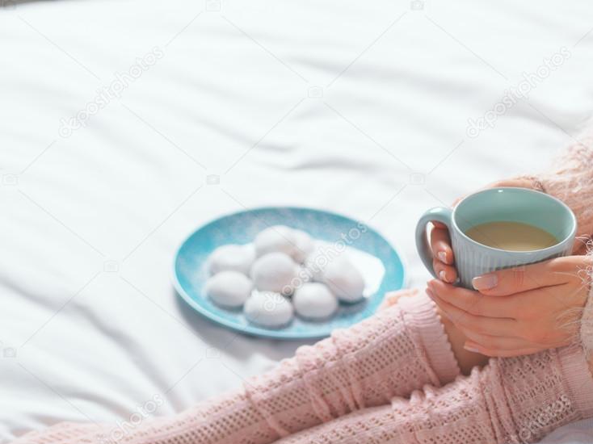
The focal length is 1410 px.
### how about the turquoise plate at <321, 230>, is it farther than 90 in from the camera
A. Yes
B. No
B. No

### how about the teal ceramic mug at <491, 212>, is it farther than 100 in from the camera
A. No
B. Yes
A. No

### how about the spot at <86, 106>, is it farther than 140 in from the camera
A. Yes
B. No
B. No

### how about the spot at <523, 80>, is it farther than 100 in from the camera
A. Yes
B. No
B. No

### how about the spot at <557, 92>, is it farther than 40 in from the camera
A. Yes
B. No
A. Yes

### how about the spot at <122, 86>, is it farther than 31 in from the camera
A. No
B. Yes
B. Yes

